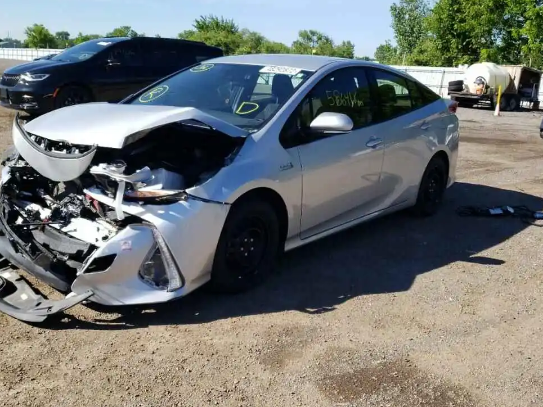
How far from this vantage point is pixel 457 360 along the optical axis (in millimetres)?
3662

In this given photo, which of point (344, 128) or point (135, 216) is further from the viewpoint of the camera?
point (344, 128)

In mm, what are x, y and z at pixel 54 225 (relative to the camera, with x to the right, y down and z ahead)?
(-1483, 152, 3938)

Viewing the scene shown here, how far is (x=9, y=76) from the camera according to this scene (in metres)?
11.7

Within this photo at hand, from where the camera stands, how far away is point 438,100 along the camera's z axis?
6.61 m

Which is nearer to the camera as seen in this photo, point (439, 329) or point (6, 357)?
point (6, 357)

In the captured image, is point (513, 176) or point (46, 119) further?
point (513, 176)

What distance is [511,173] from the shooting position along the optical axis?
9706 millimetres

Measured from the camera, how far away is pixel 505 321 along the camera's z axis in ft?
13.9

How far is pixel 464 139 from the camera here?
1406 cm

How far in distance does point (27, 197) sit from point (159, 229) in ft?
4.49

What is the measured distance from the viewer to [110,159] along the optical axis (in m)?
3.98

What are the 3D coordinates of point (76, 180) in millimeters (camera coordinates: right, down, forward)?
(-1352, -158, 4009)

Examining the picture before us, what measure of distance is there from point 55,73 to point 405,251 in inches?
339

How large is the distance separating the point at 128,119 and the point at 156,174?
0.46 metres

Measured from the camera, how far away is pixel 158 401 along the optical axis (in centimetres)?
303

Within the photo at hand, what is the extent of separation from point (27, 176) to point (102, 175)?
100 cm

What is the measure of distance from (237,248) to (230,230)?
0.19 metres

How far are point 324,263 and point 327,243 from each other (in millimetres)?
557

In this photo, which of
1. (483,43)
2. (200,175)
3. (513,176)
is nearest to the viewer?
(200,175)

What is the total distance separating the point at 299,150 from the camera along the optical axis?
14.9 ft

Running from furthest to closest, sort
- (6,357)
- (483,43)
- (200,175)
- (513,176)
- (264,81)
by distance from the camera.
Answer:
(483,43)
(513,176)
(264,81)
(200,175)
(6,357)

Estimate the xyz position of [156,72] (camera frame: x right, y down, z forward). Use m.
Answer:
(-2.53, -2.90, 12.80)
